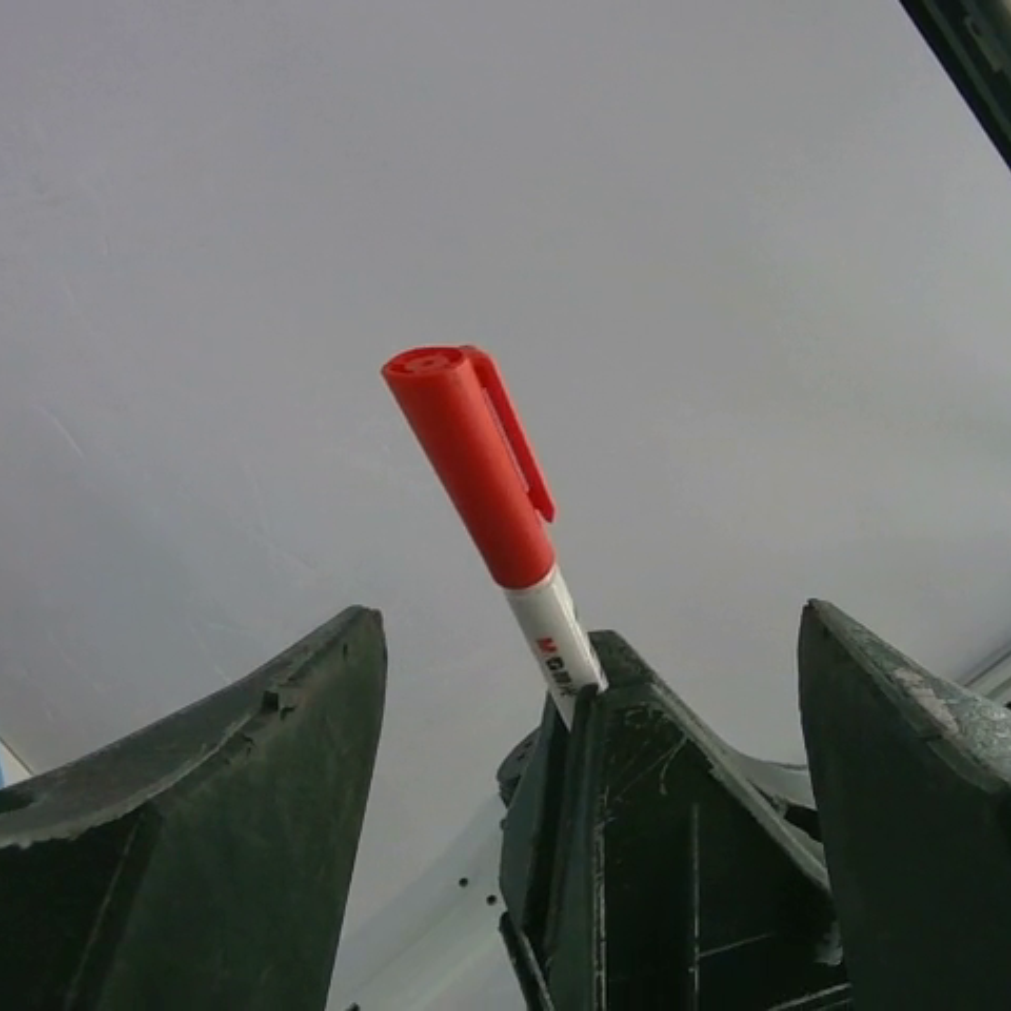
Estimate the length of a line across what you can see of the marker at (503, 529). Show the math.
Real size ≈ 1.3 cm
Opposite edges: (476, 544), (552, 504)
Size in pixels = sqrt((552 - 476)^2 + (544 - 504)^2) = 86 px
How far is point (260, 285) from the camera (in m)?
0.74
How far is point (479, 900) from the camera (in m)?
0.83
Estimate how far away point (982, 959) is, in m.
0.08
